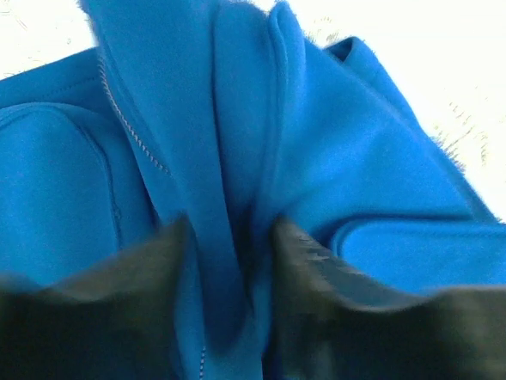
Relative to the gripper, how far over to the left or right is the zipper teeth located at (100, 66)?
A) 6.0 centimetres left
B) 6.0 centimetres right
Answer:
A)
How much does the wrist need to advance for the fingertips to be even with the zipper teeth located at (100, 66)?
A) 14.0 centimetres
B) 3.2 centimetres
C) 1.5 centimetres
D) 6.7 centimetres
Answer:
D)
